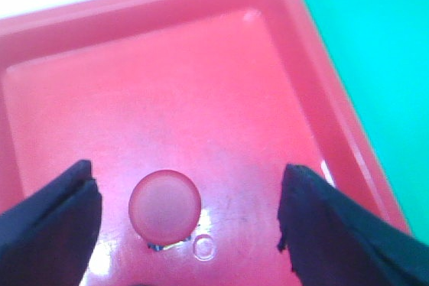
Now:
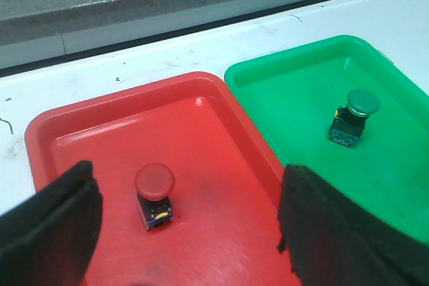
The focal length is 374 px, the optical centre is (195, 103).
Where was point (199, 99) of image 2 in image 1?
[249, 14]
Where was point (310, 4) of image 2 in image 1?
out of view
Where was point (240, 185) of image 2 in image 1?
hidden
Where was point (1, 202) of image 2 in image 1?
out of view
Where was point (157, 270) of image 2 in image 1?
out of view
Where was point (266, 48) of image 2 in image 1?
out of view
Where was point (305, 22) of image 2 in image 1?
out of view
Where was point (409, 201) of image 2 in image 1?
out of view
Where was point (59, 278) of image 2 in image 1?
on the gripper
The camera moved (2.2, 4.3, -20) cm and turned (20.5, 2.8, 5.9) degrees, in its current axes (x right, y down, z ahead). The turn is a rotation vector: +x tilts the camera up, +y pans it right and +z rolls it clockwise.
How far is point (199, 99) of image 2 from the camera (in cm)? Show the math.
In image 1: (249, 14)
Lens distortion: small
Corrected for the turn = (249, 14) rotated by (-20.5, -2.8, -5.9) degrees = (227, 146)
Disparity in y = 146 - 99 = 47 px
Pixels from centre = 146 - 103 = 43 px
Depth = (focal length * move down - pixels from centre * move ahead) / disparity = (374 * 4.3 - 43 * (-20)) / 47 = (1608.2 - (-860)) / 47 = 2468.2 / 47 = 52.5 cm
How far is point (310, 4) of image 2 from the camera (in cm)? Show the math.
In image 1: out of view, so can't triangulate
Estimated depth ≈ 71.4 cm
